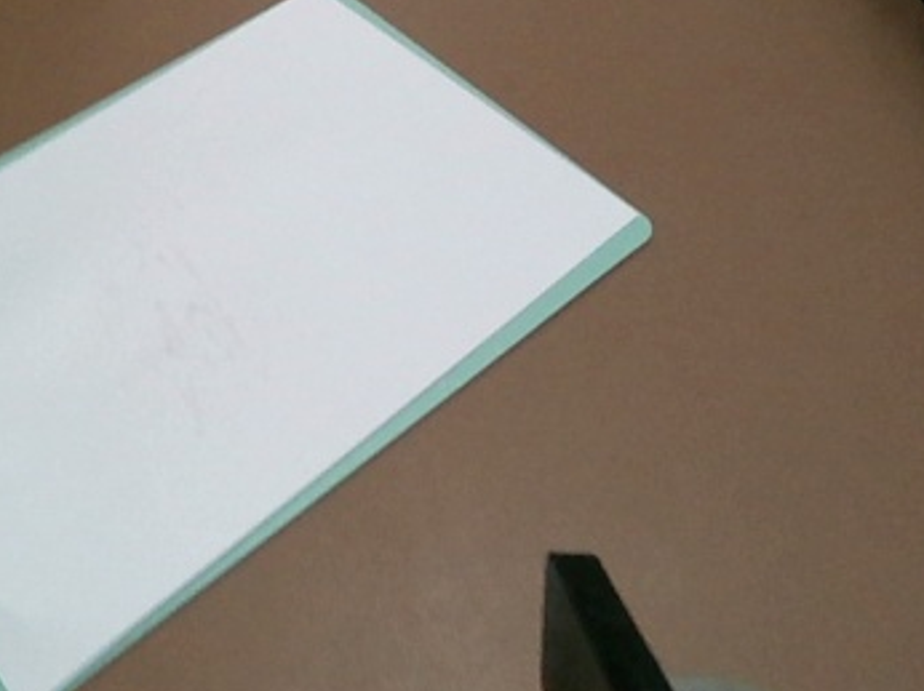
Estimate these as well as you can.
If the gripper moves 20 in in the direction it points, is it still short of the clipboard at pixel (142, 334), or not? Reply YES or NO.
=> NO
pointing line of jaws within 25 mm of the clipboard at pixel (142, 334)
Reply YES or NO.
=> NO
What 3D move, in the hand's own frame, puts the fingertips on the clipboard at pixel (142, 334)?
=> 2.2 in to the left, then 0.9 in down, then 9.6 in forward
